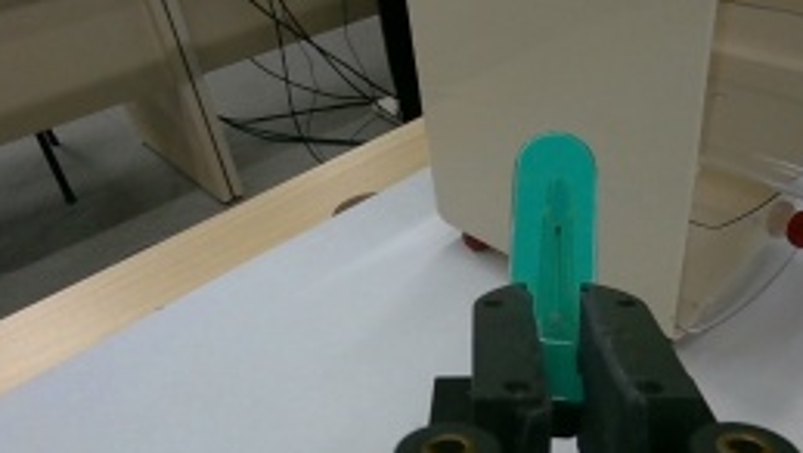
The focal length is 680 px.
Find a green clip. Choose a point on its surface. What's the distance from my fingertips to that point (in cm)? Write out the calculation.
Where the fingertips would meet: at (556, 339), depth ≈ 11.4 cm
Green clip: at (550, 259), depth ≈ 14.5 cm
Forward = object depth - fingertip depth = 14.5 - 11.4 = 3.1 cm
Right of the fingertips ≈ 0.1 cm
Down from the fingertips ≈ -1.5 cm
Total distance = sqrt(forward^2 + right^2 + down^2) = sqrt(3.1^2 + 0.1^2 + (-1.5)^2) = 3.4 cm
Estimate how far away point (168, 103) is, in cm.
168.7
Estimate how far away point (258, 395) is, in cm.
32.6
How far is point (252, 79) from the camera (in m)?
2.303
